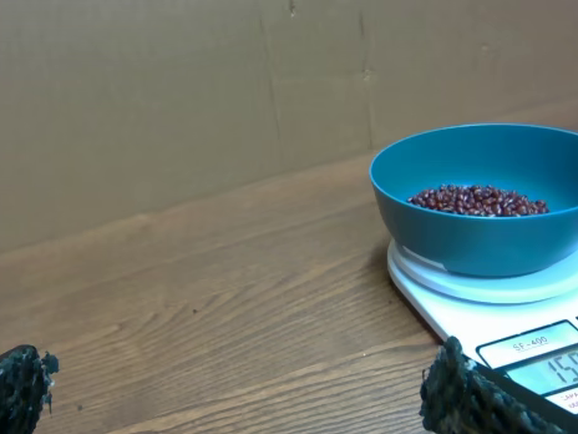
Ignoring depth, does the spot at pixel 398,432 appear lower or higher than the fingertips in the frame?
In the frame, the spot at pixel 398,432 appears lower than the fingertips.
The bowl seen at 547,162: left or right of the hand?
I'd say right.
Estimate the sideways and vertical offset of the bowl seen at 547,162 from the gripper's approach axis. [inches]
The gripper should go 10.0 inches right and 1.1 inches down.
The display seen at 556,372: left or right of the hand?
I'd say right.
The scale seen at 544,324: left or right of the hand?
I'd say right.
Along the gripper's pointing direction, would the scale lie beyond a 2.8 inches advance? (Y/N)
Y.
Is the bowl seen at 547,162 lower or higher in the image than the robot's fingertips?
The bowl seen at 547,162 is higher in the image.
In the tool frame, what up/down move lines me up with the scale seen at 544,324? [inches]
Go 4.1 inches down.
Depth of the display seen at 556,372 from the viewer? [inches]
9.5 inches or so.
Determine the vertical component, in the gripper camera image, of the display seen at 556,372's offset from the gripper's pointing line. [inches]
It's 4.4 inches down.
